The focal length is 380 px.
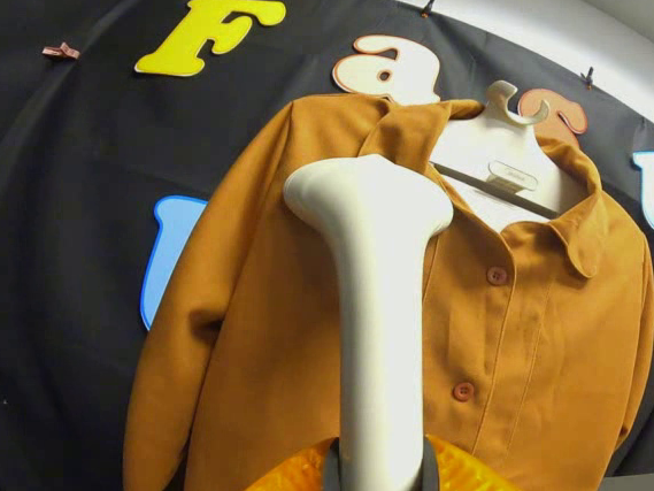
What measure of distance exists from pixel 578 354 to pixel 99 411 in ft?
2.425

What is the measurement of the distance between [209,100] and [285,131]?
48.3 cm

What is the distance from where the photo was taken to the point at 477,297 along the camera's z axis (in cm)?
24.5

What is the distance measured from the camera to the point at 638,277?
0.873 ft

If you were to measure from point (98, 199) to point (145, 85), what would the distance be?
0.957ft

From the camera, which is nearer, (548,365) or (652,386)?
(548,365)

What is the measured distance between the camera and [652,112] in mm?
807

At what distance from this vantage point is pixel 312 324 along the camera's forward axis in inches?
9.23

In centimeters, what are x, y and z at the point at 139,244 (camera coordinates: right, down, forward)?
(-32.2, -1.0, 59.0)

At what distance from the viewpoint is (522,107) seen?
734mm

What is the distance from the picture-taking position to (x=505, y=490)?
77mm

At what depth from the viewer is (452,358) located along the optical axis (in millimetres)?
233

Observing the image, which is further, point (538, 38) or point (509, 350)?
point (538, 38)

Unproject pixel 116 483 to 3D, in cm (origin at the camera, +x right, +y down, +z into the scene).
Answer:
(-45.5, 51.5, 51.4)

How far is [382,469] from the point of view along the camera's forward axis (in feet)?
0.319

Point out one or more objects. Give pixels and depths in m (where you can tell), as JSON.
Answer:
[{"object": "mustard-orange buttoned shirt", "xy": [537, 335], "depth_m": 0.242}, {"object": "white plastic garment steamer", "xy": [376, 312], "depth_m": 0.122}, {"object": "white hanger", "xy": [505, 153]}]

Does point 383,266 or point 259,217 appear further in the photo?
point 259,217

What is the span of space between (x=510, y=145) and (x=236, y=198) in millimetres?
240
